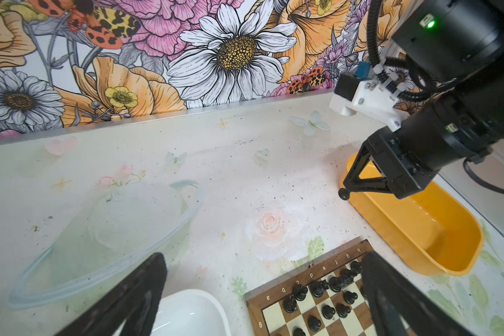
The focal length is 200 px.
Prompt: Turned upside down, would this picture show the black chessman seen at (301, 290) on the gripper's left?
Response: yes

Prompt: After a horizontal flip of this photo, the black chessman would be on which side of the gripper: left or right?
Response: left

